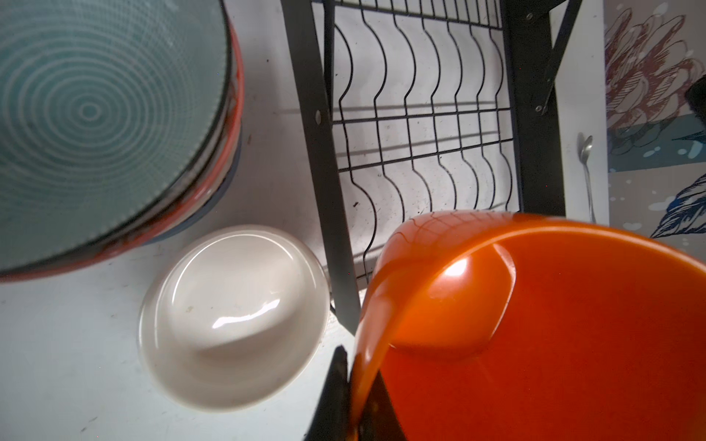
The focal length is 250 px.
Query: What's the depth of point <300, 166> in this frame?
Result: about 21.6 cm
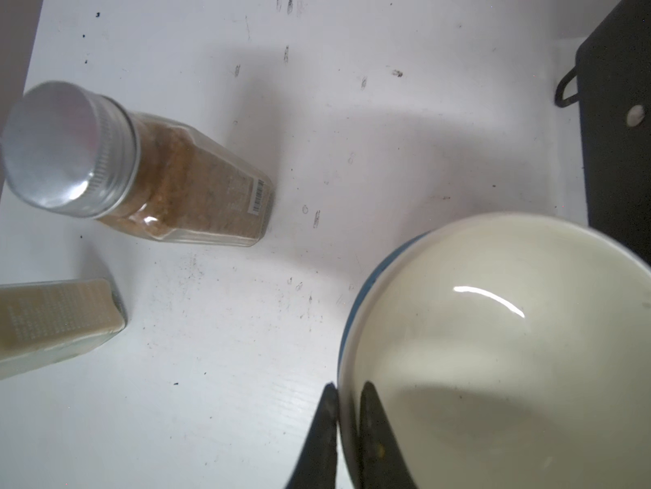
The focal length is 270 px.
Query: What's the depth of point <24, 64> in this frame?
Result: about 27.7 cm
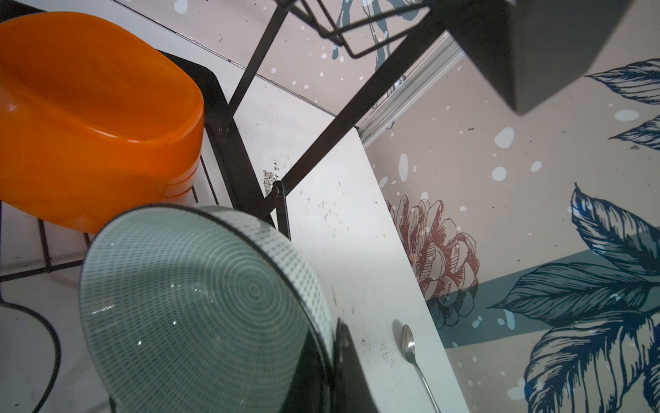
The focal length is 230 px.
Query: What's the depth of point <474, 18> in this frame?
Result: about 7.7 cm
